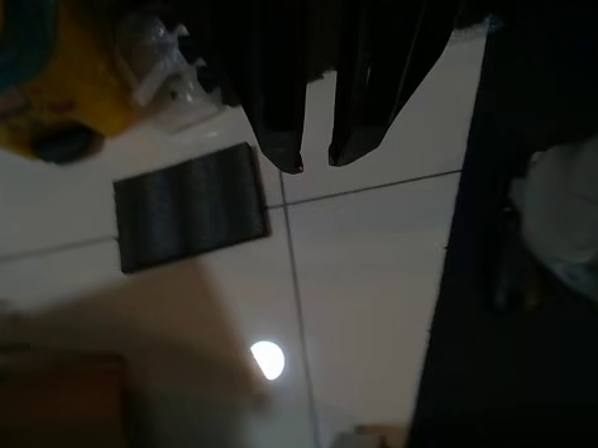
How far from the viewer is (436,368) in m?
0.607

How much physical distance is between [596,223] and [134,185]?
0.577 metres

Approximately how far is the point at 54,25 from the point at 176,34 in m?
0.159

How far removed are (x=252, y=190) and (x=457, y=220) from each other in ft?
0.859

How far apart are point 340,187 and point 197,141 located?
0.215m

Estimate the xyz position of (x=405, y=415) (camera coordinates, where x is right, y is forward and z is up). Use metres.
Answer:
(0.126, 0.605, -0.229)

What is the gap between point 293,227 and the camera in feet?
2.191

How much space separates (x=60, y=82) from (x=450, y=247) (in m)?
0.494

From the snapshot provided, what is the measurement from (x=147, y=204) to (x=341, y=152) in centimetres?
63.6

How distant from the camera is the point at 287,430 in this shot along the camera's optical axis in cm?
62.7

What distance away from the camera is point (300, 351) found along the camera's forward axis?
63.9 cm

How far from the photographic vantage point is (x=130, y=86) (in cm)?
66.9

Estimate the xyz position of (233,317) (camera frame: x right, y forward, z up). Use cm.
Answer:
(-8.9, 66.8, -12.4)

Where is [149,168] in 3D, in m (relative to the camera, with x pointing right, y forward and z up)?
(-0.217, 0.718, 0.080)

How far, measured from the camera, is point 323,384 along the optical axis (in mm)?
625

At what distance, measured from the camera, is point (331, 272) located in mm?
646

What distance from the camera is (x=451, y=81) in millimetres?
659

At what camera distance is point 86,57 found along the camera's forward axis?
0.559 meters
